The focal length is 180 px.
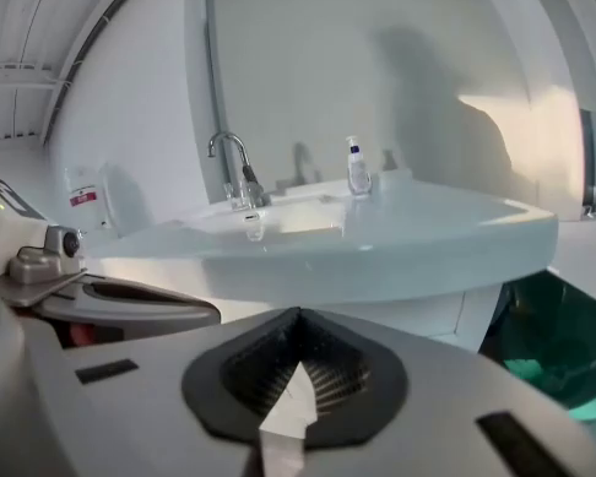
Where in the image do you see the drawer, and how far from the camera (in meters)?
(432, 318), 0.161 meters

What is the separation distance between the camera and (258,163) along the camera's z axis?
74.9 cm

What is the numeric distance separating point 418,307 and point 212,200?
0.780 meters

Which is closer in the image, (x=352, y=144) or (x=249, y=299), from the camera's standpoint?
(x=249, y=299)

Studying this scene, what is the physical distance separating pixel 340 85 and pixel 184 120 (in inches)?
25.31

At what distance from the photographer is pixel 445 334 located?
16.3 centimetres

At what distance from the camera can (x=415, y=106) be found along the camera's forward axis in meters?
0.515

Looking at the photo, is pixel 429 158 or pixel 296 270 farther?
pixel 429 158

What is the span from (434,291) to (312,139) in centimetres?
69.4

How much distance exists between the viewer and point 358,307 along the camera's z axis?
0.175 m

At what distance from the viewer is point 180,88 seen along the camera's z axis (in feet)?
1.870

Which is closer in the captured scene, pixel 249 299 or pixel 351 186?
pixel 249 299

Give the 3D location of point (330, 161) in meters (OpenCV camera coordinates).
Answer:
(0.124, -0.298, 0.672)

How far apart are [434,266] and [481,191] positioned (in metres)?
0.820

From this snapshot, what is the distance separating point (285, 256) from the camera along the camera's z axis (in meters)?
0.136

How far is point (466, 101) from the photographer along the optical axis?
1.450 feet

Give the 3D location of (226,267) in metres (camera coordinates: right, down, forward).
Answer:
(-0.062, 0.026, 0.156)

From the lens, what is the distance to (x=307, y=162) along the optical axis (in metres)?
0.696
